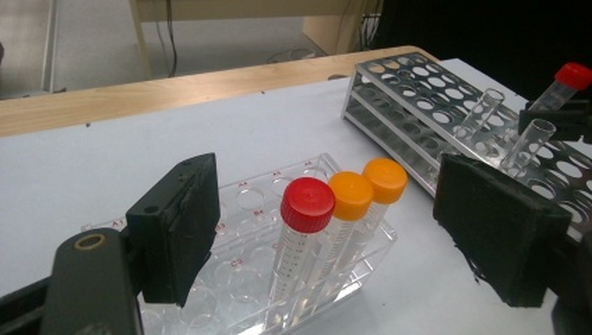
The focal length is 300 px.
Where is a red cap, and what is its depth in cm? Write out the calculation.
Position in the image: (307, 207)
Edge pixels: (307, 177), (307, 232)
Size in pixels = 232 - 177 = 55 px
Real size ≈ 2.2 cm
Distance from the camera = focal length × real size / size in pixels = 300 × 2.2 / 55 = 12.0 cm
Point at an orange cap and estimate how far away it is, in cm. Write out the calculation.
Position in the image: (386, 173)
Edge pixels: (378, 157), (395, 200)
Size in pixels = √((395 - 378)² + (200 - 157)²) = 46 px
Real size ≈ 2.2 cm
Distance from the camera = focal length × real size / size in pixels = 300 × 2.2 / 46 = 14.3 cm
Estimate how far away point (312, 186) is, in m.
0.122
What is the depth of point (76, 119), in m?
0.345
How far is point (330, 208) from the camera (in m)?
0.117
